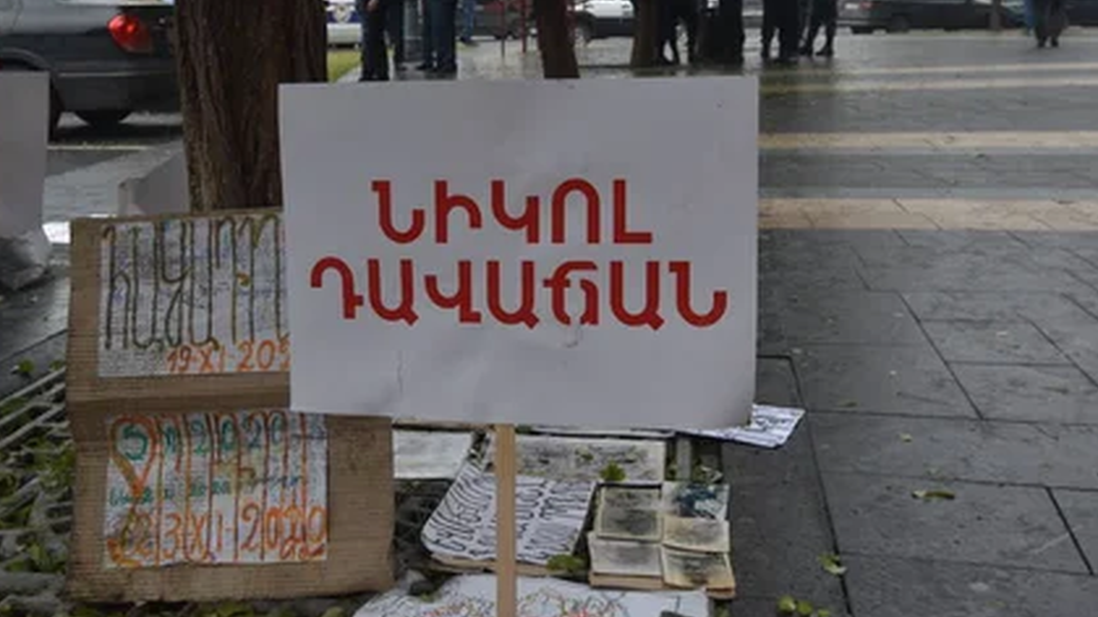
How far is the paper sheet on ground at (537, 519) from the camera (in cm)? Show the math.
Opposite edges: (431, 512), (583, 533)
Actual size: about 35.7 cm
Apparent size = sqrt((583 - 431)^2 + (533 - 512)^2) = 153 px
Focal length: about 1320 px
Depth = focal length * actual size / apparent size = 1320 * 35.7 / 153 = 308.0 cm
